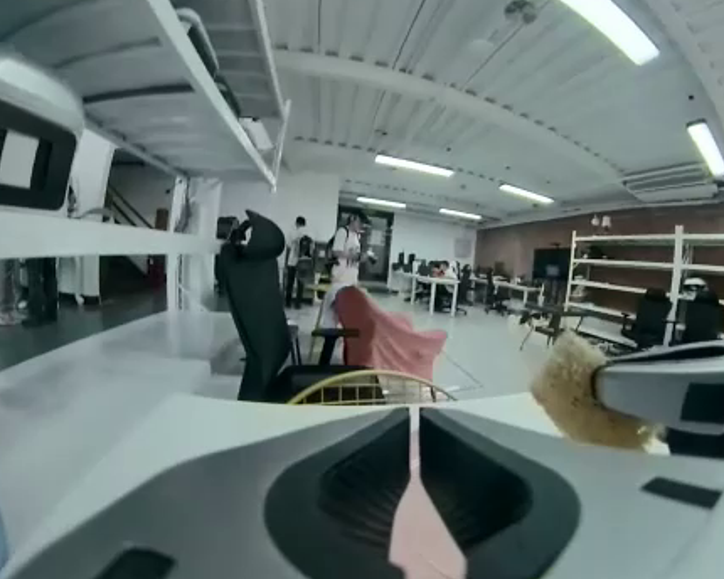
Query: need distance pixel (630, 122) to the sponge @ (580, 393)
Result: 3.55 m
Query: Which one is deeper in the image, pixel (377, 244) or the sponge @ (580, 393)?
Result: pixel (377, 244)
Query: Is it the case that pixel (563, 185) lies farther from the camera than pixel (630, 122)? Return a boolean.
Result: true
